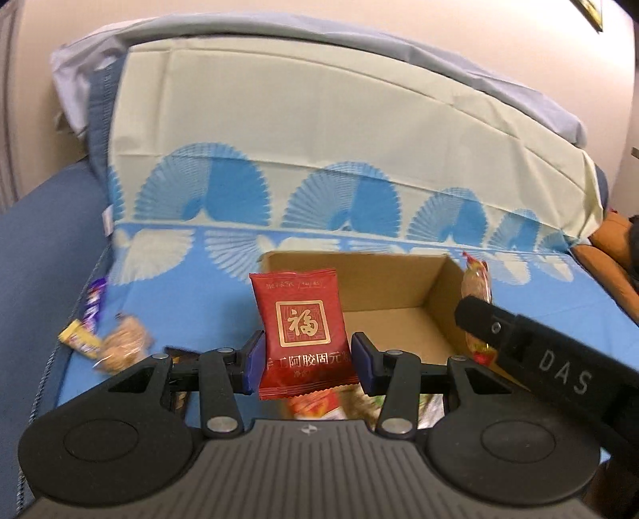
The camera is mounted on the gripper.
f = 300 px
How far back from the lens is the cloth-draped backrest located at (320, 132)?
544mm
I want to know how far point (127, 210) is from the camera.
497mm
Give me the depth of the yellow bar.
289mm
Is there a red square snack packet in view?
yes
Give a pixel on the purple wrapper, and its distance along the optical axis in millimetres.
(94, 308), 351mm
